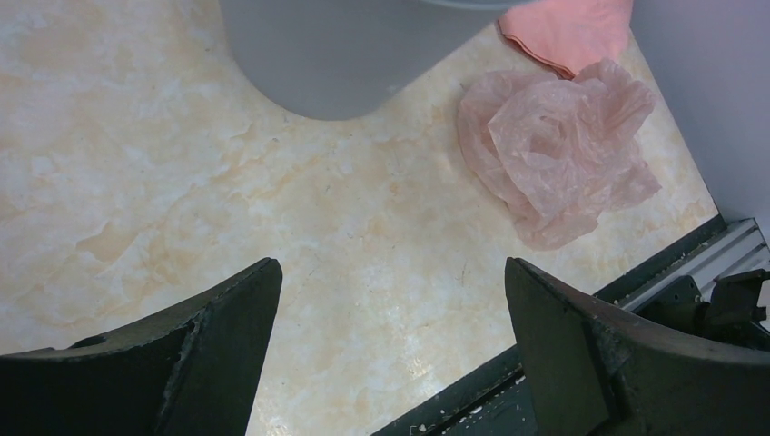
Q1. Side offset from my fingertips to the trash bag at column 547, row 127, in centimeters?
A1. 15.7 to the right

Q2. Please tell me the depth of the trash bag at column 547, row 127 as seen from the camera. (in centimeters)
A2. 39.7

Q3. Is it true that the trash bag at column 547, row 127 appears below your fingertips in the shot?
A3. no

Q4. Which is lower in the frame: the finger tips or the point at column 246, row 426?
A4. the point at column 246, row 426

